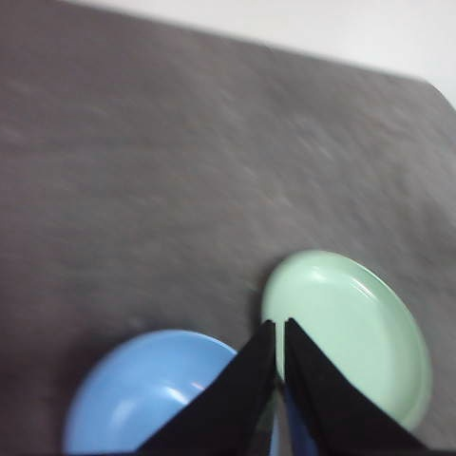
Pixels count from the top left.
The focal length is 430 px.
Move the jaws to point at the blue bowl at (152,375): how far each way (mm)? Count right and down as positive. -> (-99, +150)
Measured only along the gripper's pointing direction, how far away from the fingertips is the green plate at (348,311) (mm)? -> 317
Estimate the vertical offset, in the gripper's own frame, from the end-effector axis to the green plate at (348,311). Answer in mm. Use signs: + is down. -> +186
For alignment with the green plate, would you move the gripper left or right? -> right
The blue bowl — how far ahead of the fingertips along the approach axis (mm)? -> 165
